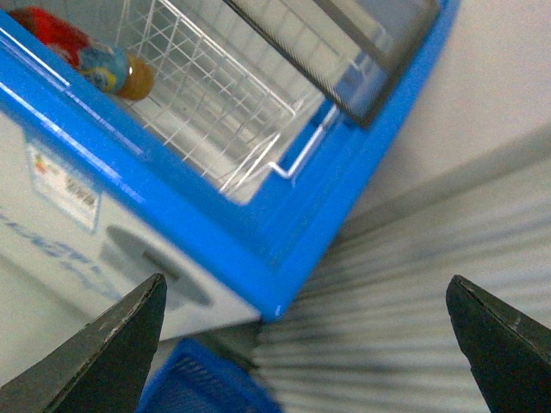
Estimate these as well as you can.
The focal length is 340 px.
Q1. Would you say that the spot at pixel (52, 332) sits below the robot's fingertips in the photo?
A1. yes

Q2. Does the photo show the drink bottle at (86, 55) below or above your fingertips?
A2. above

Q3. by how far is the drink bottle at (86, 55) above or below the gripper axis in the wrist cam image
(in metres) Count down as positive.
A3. -0.032

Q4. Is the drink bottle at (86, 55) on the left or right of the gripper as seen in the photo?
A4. left

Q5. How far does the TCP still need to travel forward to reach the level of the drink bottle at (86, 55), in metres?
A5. 0.314

